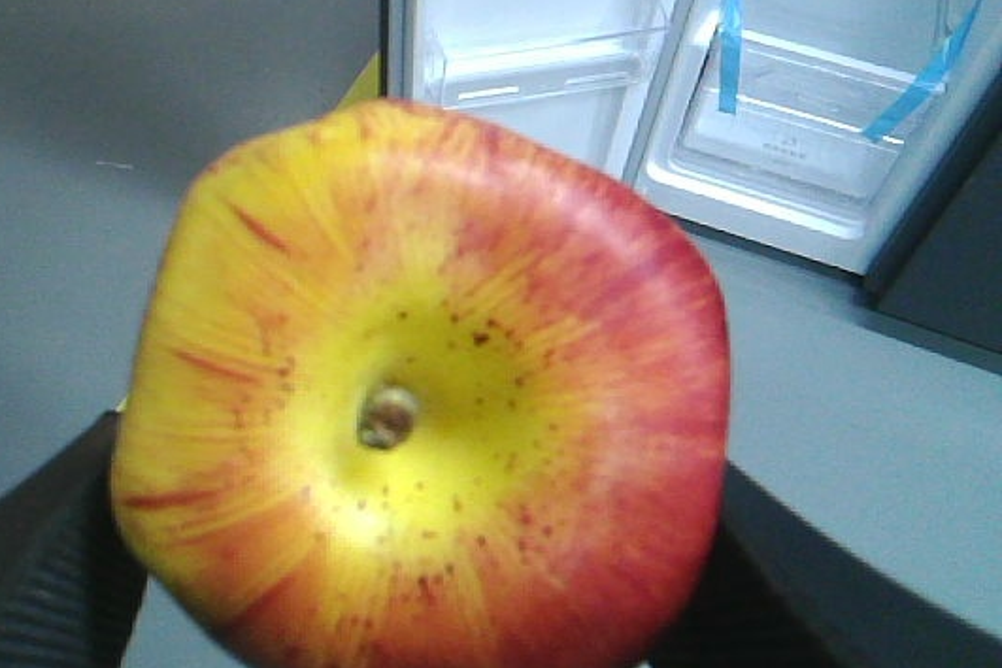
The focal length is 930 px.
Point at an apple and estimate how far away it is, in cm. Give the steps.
Position in the image: (421, 457)
Edges: (141, 339), (718, 504)
Size in pixels = sqrt((718 - 141)**2 + (504 - 339)**2) = 600 px
Real size ~ 6.2 cm
Depth = focal length * real size / size in pixels = 930 * 6.2 / 600 = 9.6 cm
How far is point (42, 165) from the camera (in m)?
1.60
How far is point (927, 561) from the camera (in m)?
1.18
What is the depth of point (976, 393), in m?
1.33
